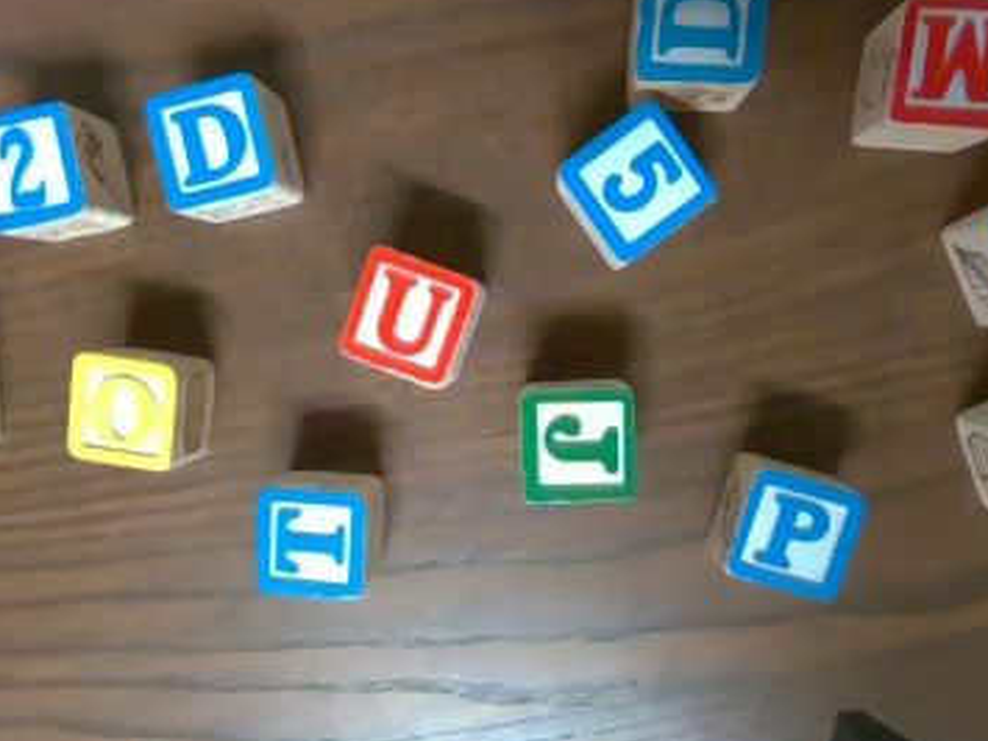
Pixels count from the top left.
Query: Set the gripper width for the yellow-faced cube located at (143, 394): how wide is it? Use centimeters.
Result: 3.8
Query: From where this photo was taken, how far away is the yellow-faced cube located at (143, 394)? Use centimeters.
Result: 24.8
